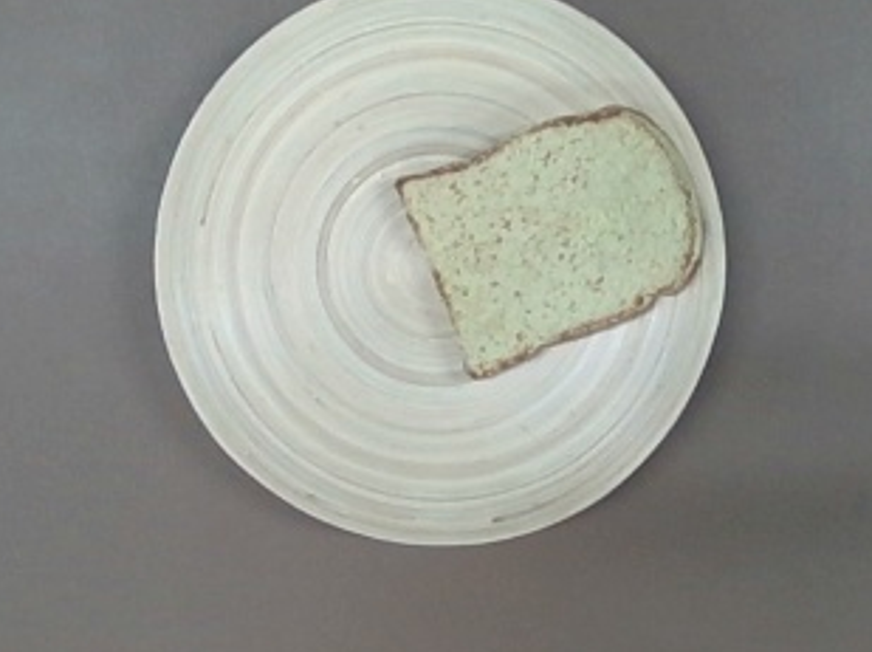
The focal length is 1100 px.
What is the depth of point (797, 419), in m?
0.627
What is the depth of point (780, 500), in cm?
63.3
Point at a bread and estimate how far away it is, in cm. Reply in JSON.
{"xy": [554, 235], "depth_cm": 57.4}
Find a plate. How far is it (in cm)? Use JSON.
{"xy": [314, 354], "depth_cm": 61.3}
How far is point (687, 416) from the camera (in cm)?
63.0
